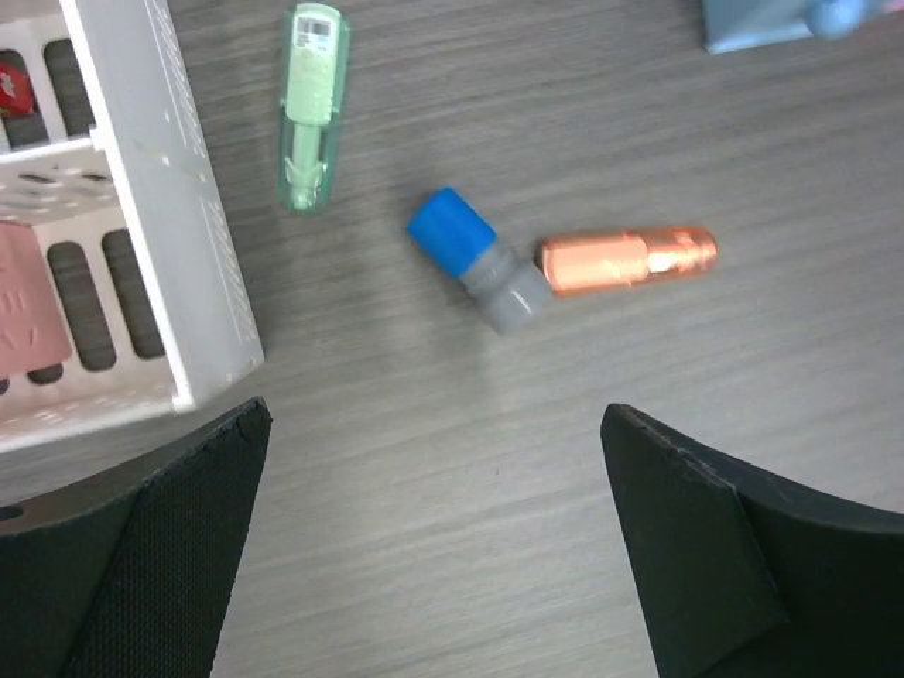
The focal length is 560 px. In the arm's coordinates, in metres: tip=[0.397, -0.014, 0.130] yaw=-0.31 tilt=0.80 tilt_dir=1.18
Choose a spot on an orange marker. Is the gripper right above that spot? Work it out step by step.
Orange marker: at (579, 264)
Going straight down, the gripper lands at: (424, 361)
Error right in the picture ≈ 0.070 m
Error up in the picture ≈ 0.044 m
Picture right, in the arm's axes = (cos(yaw), sin(yaw)) = (cos(-0.31), sin(-0.31)) = (0.952, -0.305)
Picture up, in the arm's axes = (-sin(yaw), cos(yaw)) = (0.305, 0.952)
Move = error right · picture right + error up · picture up = 0.070 · (0.952, -0.305) + 0.044 · (0.305, 0.952) = (0.080, 0.021) m
Goal = tip + move = (0.397, -0.014) + (0.080, 0.021) = (0.477, 0.007) m
Distance to move = √(0.080² + 0.021²) = 0.083 m
Lined up (within 0.02 m)? 0.083 ≥ 0.02, so no
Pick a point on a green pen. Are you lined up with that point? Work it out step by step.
Green pen: at (315, 60)
Going straight down, the gripper lands at: (424, 361)
Error right in the picture ≈ -0.045 m
Error up in the picture ≈ 0.128 m
Picture right, in the arm's axes = (cos(yaw), sin(yaw)) = (cos(-0.31), sin(-0.31)) = (0.952, -0.305)
Picture up, in the arm's axes = (-sin(yaw), cos(yaw)) = (0.305, 0.952)
Move = error right · picture right + error up · picture up = -0.045 · (0.952, -0.305) + 0.128 · (0.305, 0.952) = (-0.004, 0.136) m
Goal = tip + move = (0.397, -0.014) + (-0.004, 0.136) = (0.393, 0.122) m
Distance to move = √((-0.004)² + 0.136²) = 0.136 m
Lined up (within 0.02 m)? 0.136 ≥ 0.02, so no
